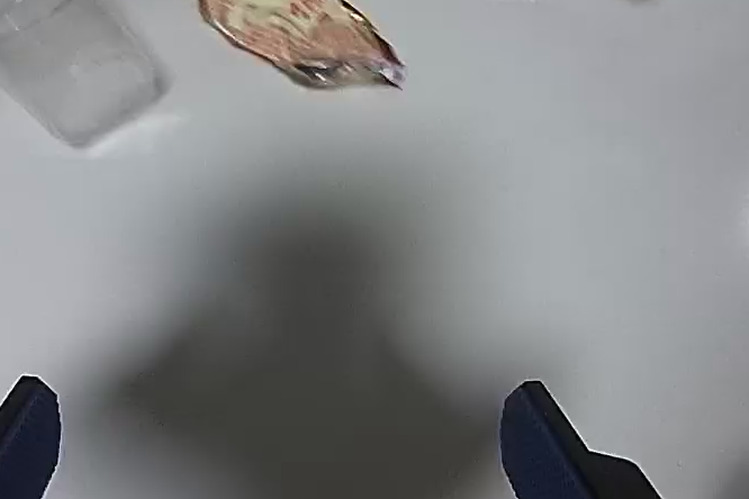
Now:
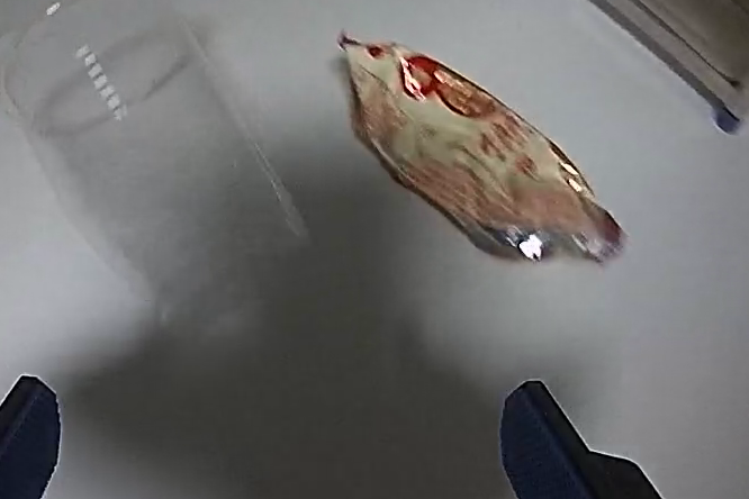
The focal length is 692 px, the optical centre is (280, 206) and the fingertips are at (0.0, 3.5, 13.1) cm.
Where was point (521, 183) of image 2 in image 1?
[319, 30]
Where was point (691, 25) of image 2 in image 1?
out of view
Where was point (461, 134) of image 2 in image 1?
[275, 5]
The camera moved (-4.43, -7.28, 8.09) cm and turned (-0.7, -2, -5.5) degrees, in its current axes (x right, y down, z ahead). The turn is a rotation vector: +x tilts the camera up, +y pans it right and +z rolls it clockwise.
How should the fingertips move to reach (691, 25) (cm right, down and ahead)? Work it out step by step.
Same point in image 1: out of view, so can't triangulate
Depth ≈ 27.5 cm
Right of the camera ≈ 19.3 cm
Down from the camera ≈ -8.5 cm
From the fingertips = (right, down, depth) - fingertips = (19.3, -8.5, 27.5) - (0.0, 3.5, 13.1) = (19.3, -12.0, 14.4) cm
If I closed now, would that point be between the fingertips? no
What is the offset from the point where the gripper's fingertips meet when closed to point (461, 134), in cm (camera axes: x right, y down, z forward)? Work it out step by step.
Same point in image 1: (275, 5)
Lens distortion: small
Corrected for the turn = (275, 5) rotated by (0.7, 2, 5.5) degrees = (319, -3)
Parallax in x = 319 - 461 = -142 px
Pixels from centre = 319 - 280 = 39 px
Depth = (focal length * move right - pixels from centre * move ahead) / parallax = (692 * (-4.43) - 39 * 8.09) / (-142) = (-3065.56 - 315.51) / (-142) = -3381.07 / (-142) = 23.8 cm
Right of the camera ≈ 6.4 cm
Down from the camera ≈ -2.6 cm
From the fingertips = (right, down, depth) - fingertips = (6.4, -2.6, 23.8) - (0.0, 3.5, 13.1) = (6.4, -6.1, 10.7) cm
If I closed now, would that point be between the fingertips? no
